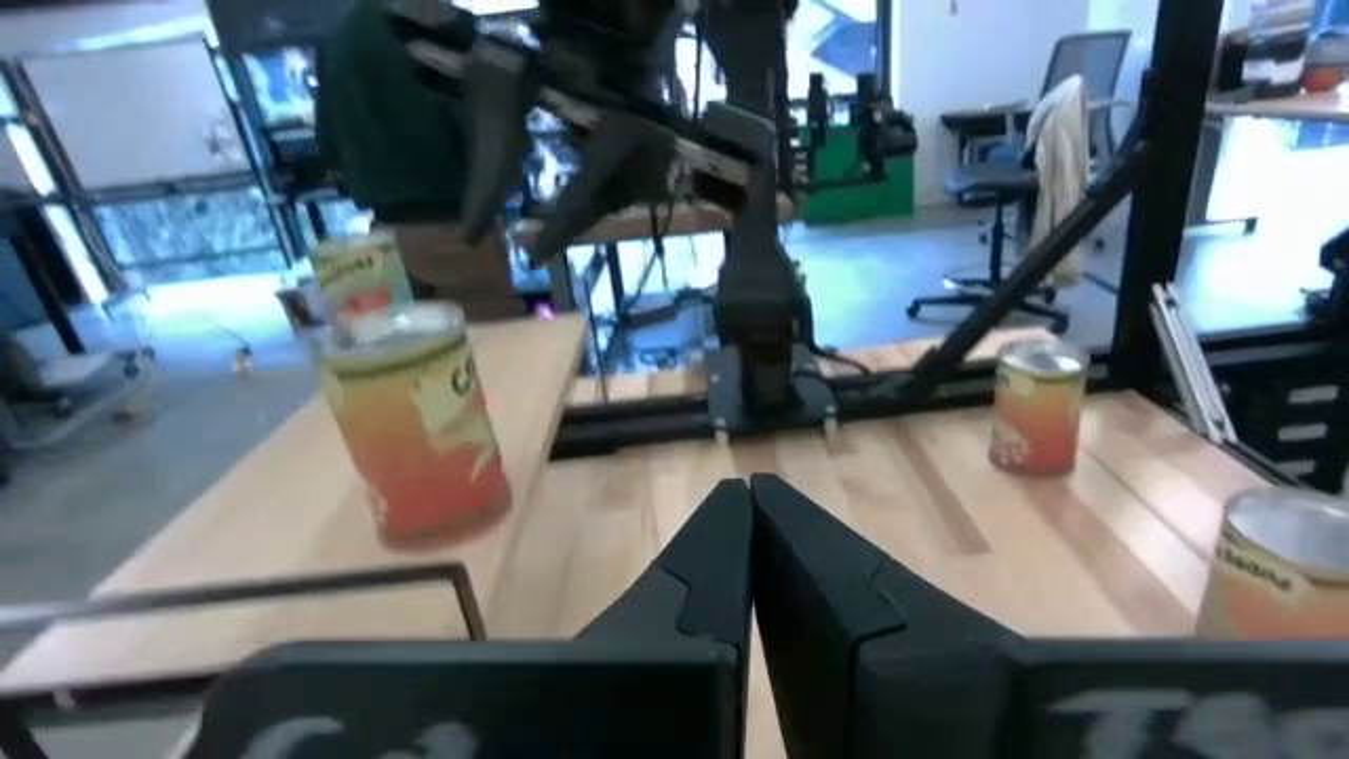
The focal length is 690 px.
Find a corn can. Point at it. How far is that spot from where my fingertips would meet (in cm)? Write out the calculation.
Where the fingertips would meet: at (744, 506), depth ≈ 11.0 cm
Corn can: at (1042, 365), depth ≈ 53.1 cm
Ahead = object depth − fingertip depth = 53.1 − 11.0 = 42.1 cm
Right of the fingertips ≈ 27.2 cm
Down from the fingertips ≈ -3.6 cm
Distance = √(ahead² + right² + down²) = √(42.1² + 27.2² + (-3.6)²) = 50.3 cm
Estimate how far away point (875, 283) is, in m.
3.57
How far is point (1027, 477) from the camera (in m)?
0.57
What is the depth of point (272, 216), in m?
4.06
